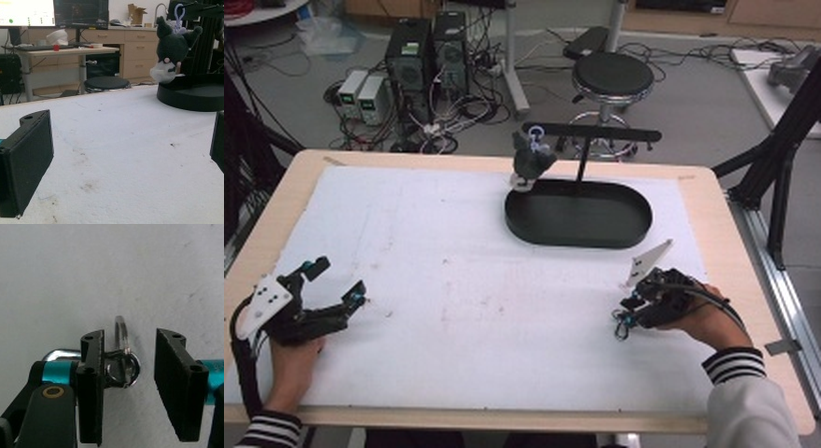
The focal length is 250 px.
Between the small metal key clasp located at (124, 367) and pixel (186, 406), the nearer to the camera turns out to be pixel (186, 406).
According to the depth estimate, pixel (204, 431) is 122mm from the camera.
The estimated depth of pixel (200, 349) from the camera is 128mm.
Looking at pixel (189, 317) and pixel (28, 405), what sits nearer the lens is pixel (28, 405).
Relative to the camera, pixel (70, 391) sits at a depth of 68mm.
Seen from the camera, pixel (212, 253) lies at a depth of 136mm.
